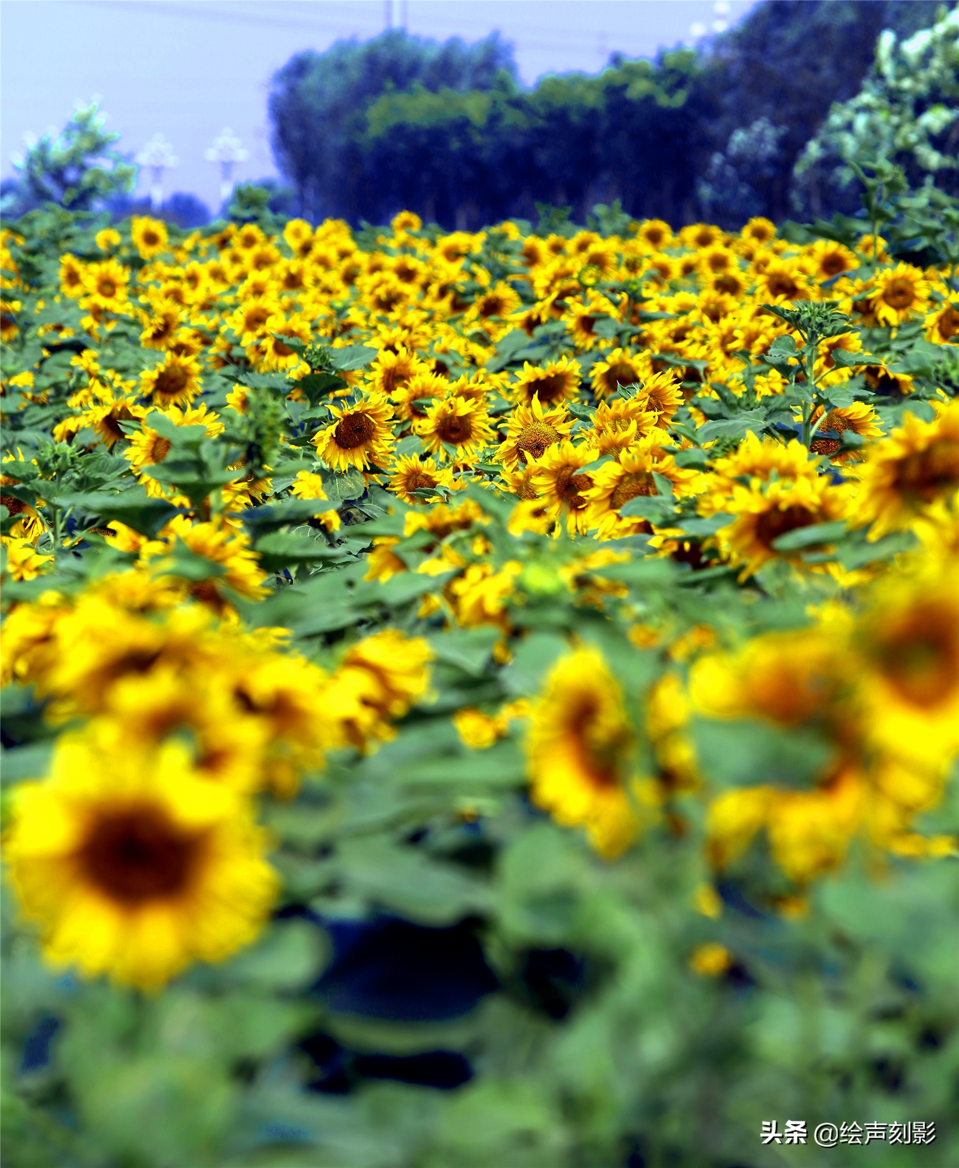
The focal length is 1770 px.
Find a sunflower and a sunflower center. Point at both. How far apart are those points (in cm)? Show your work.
Sunflower: pixel (585, 751), depth ≈ 144.9 cm
Sunflower center: pixel (139, 855), depth ≈ 134.5 cm
Difference in the image plane ≈ 35.3 cm
Depth difference = 144.9 - 134.5 = 10.4 cm
Total distance = √(difference in the image plane² + depth difference²) = √(35.3² + 10.4²) = 36.8 cm
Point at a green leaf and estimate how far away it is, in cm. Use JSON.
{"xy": [760, 754], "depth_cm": 134.8}
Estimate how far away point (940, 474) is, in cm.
186.1
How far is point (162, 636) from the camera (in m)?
1.530
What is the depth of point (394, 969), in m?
1.490
